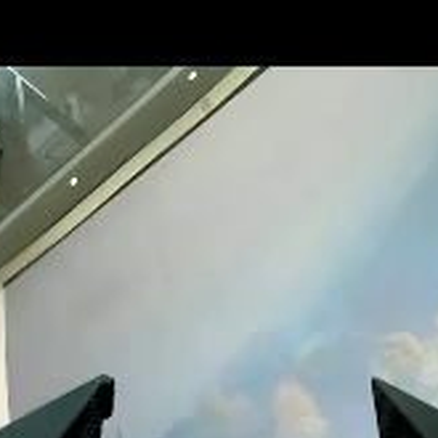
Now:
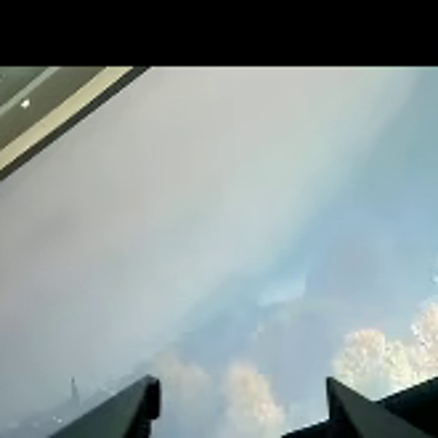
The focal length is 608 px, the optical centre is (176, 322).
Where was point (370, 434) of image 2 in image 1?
on the gripper
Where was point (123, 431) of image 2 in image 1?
on the gripper
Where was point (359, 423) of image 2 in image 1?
on the gripper
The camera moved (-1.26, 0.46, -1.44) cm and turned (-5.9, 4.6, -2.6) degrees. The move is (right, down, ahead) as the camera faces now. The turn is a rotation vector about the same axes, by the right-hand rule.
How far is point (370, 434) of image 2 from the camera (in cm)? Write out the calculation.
Match in image 1: it moves with the camera, so can't triangulate
Depth by eye ≈ 12.7 cm
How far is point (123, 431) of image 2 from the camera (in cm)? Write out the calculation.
Match in image 1: it moves with the camera, so can't triangulate
Depth by eye ≈ 13.2 cm
